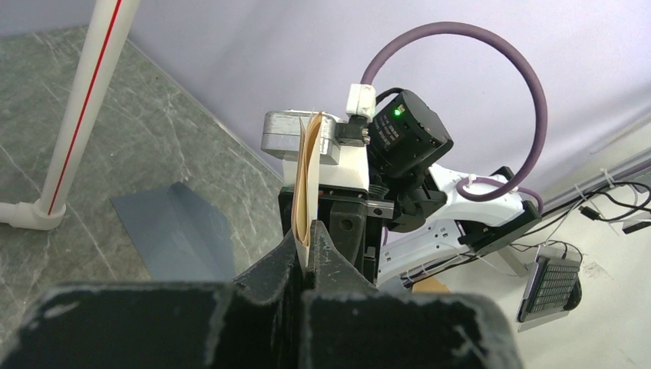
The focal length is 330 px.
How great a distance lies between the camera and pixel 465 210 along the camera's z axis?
417 millimetres

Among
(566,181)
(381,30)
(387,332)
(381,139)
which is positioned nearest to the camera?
(387,332)

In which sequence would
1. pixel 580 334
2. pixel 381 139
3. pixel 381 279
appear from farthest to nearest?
pixel 580 334, pixel 381 279, pixel 381 139

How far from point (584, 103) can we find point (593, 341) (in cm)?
98.0

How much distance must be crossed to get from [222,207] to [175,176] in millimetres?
109

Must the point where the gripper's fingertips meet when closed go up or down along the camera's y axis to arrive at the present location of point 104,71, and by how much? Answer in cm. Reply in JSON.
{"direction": "up", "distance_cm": 11.6}

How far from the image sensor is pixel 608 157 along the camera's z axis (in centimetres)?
73.2

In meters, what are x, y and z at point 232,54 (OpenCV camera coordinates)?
(-0.217, -0.308, 0.773)

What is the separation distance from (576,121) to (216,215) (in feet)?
2.57

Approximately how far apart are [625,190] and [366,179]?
69.3cm

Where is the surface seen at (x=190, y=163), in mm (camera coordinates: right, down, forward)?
(-280, -49, 693)

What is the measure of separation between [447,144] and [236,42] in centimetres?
62.7

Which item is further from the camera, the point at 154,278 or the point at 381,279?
the point at 381,279

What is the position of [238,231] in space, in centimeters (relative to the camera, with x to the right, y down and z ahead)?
(-17.6, 9.0, 67.6)

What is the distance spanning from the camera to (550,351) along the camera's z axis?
1.26 meters

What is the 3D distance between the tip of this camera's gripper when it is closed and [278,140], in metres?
0.06

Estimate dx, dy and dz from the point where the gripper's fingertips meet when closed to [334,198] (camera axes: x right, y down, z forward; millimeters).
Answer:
(12, -9, 70)

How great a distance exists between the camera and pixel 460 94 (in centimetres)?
70.6

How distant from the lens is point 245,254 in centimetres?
65.6

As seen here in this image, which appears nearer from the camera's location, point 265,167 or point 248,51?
point 248,51

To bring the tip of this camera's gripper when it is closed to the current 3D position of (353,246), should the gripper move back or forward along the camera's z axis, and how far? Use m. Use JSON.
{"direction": "forward", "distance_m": 0.067}

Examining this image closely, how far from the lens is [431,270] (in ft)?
3.07

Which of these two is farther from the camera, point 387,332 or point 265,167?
point 265,167

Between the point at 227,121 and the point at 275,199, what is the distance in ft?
0.84

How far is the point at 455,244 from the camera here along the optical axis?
52.6 centimetres

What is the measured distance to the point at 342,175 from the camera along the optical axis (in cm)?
21.9

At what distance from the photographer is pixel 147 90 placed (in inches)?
28.55
